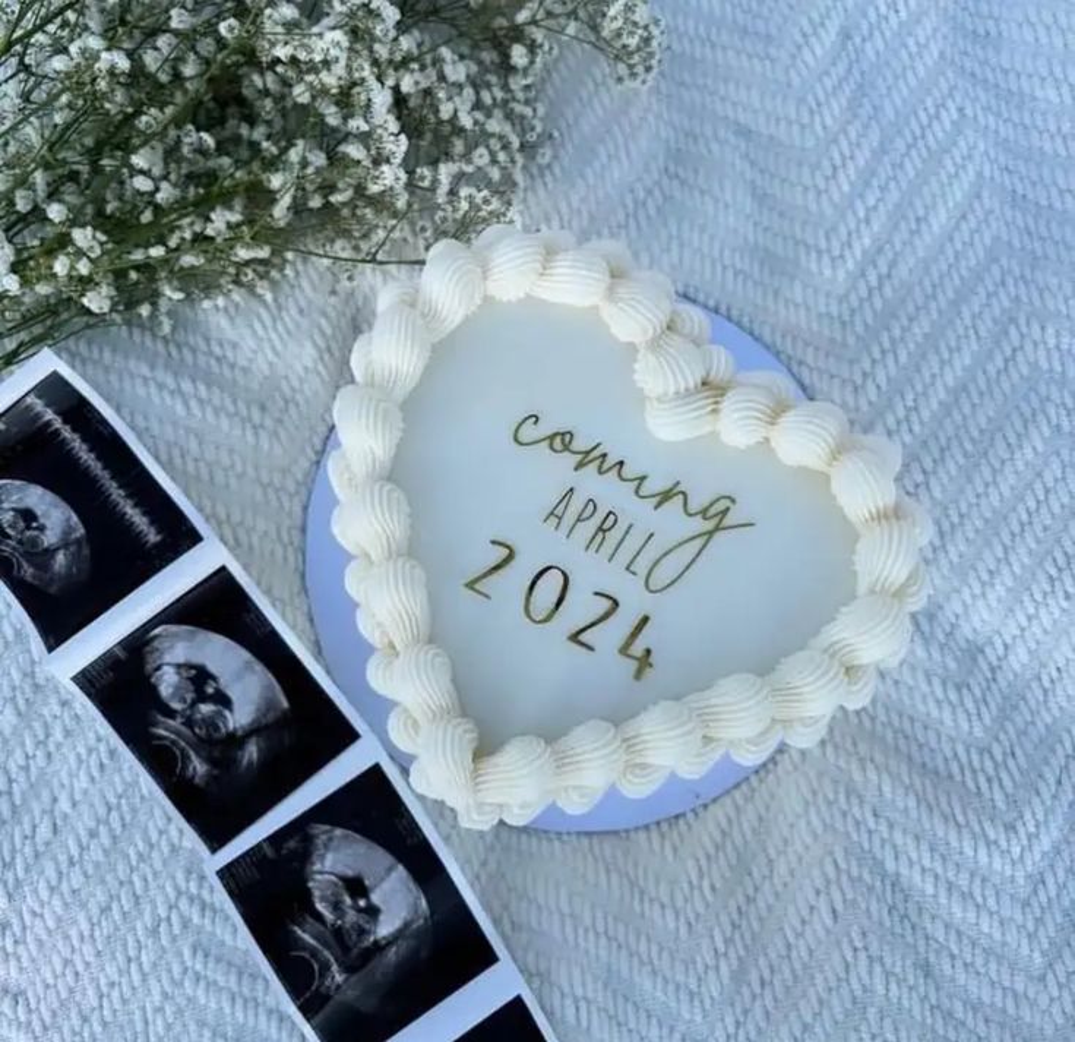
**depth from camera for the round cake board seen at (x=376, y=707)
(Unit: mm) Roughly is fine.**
About 988 mm from the camera.

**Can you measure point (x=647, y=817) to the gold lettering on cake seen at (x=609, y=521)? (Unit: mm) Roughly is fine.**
Straight line: 161 mm.

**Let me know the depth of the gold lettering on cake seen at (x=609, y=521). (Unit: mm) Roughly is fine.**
895 mm or so.

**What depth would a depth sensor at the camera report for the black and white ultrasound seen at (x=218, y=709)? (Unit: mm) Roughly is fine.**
That's 979 mm.

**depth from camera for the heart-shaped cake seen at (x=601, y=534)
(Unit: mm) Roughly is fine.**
Roughly 895 mm.

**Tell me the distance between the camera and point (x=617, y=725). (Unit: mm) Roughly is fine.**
870 mm.

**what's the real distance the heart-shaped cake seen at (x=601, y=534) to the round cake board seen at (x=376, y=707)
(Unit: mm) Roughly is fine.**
Approximately 164 mm.

